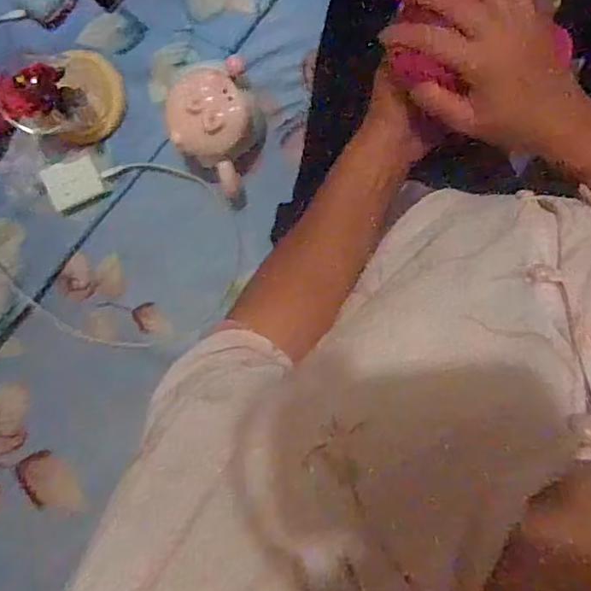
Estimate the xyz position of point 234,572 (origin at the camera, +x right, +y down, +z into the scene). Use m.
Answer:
(-0.022, 0.094, 0.225)

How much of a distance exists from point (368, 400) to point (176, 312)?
442mm

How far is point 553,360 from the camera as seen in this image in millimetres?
272

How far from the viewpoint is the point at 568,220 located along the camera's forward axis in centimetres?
33.4

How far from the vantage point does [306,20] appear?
1.886ft

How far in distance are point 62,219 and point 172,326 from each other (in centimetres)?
17.4

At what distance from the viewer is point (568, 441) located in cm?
24.0

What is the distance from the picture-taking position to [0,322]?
2.278 feet

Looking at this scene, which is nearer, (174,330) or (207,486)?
(207,486)

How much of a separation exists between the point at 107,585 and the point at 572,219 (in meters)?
0.290

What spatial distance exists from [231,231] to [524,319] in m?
0.405

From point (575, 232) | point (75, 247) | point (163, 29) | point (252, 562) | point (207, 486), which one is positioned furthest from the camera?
point (75, 247)

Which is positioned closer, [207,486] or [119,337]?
[207,486]

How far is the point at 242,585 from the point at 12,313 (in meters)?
0.571

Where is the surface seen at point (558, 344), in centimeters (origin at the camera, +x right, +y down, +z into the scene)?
(12.0, 1.9, 27.9)

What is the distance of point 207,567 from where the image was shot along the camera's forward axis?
0.751ft

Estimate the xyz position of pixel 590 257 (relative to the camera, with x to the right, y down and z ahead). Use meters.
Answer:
(0.154, -0.023, 0.310)

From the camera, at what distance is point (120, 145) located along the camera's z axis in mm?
613

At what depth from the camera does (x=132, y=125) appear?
60.7cm

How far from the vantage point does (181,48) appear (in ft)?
1.881

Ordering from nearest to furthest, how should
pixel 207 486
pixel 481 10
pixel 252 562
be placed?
pixel 252 562 < pixel 207 486 < pixel 481 10

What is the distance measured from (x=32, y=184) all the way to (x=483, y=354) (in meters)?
0.543

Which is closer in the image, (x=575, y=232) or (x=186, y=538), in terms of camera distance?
(x=186, y=538)
